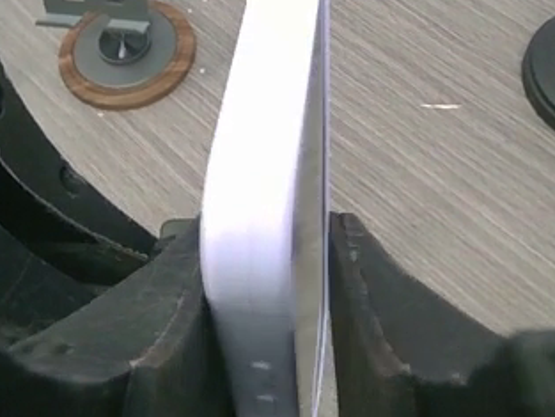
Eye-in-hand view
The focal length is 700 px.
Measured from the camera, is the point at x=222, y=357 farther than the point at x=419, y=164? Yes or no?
no
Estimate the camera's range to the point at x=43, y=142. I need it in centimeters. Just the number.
16.9
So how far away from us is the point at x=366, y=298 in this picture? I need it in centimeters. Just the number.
9.4
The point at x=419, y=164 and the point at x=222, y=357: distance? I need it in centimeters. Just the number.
32.6
